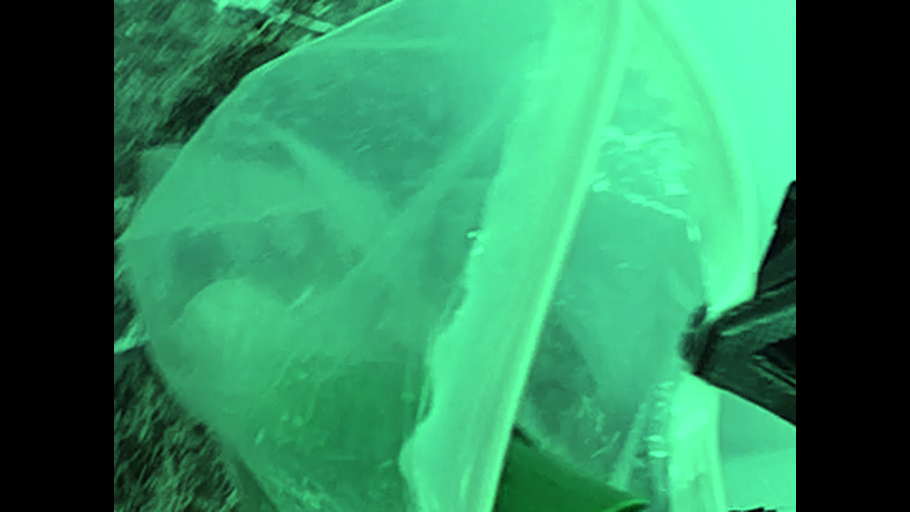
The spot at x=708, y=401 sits 15.7 centimetres from the camera.
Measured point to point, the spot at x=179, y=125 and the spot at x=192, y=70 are 5.1 centimetres apart.
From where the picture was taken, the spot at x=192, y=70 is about 38.8 centimetres away.
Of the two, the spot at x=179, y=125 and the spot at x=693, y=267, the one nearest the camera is the spot at x=693, y=267.
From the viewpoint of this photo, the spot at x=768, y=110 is 60.0 centimetres away.
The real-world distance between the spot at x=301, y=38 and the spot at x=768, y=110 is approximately 45.4 centimetres.
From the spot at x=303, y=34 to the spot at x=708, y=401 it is 45.9 centimetres.
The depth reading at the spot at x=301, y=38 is 50.4 centimetres.
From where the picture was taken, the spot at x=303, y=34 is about 51.0 centimetres away.
